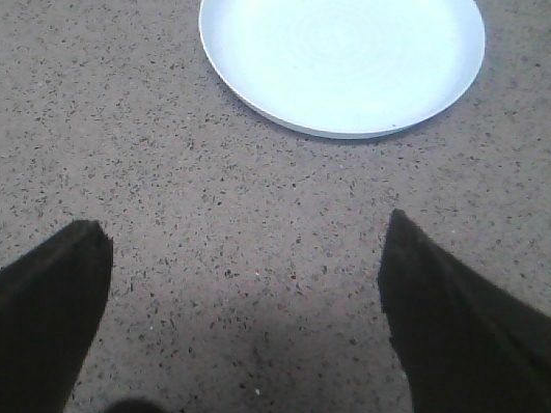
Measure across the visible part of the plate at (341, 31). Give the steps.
Actual size ~ 18.0 cm
Opposite edges: (200, 34), (484, 34)
Size in the image = 484 - 200 = 284 px
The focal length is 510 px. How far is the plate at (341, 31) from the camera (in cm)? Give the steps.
Depth = focal length * actual size / size in the image = 510 * 18.0 / 284 = 32.3 cm
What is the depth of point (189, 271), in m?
0.26
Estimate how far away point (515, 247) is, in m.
0.27
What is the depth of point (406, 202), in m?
0.28
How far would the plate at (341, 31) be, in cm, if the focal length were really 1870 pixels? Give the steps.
Depth = focal length * actual size / size in the image = 1870 * 18.0 / 284 = 118.5 cm
